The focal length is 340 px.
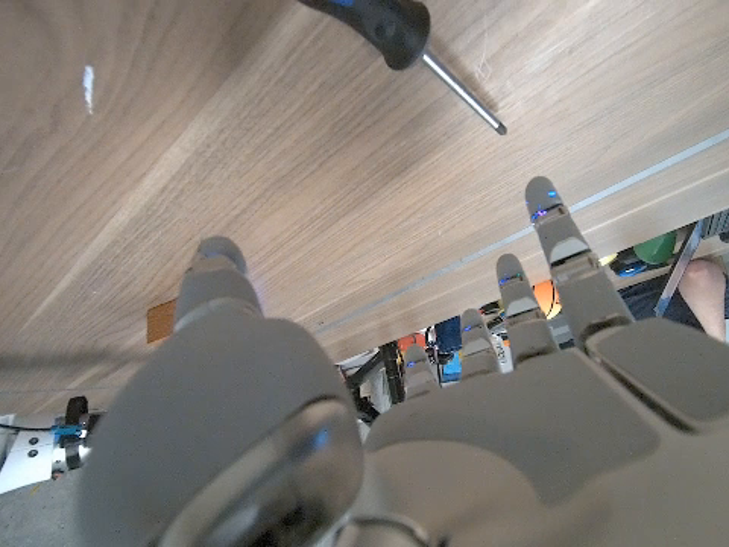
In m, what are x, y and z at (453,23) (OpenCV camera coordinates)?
(0.047, -0.119, 0.177)

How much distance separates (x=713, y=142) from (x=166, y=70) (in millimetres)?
462

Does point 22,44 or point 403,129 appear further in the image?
point 403,129

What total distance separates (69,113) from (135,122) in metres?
0.03

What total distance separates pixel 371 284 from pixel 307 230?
0.17m

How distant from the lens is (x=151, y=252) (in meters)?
0.32

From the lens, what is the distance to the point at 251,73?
7.44 inches

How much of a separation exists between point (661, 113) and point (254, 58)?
1.024ft

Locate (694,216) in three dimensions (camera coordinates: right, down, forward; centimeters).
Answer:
(51.2, -8.2, 46.9)

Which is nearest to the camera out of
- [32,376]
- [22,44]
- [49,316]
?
[22,44]

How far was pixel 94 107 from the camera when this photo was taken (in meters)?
0.20

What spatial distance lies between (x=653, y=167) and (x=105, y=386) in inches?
36.58

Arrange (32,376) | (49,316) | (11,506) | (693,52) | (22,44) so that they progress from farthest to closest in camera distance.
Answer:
(11,506), (32,376), (49,316), (693,52), (22,44)

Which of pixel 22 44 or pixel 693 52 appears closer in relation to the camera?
pixel 22 44

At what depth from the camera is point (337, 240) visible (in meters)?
0.36

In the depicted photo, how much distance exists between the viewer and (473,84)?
0.21 m

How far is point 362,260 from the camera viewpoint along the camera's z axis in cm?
40.7

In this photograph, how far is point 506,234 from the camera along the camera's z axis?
418 millimetres

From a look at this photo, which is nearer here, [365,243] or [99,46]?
[99,46]

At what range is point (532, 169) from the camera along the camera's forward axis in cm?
30.1

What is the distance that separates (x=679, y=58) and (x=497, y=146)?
0.13 m

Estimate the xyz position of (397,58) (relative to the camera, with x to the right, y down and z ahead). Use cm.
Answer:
(1.6, -9.2, 16.2)

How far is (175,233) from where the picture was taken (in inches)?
11.90
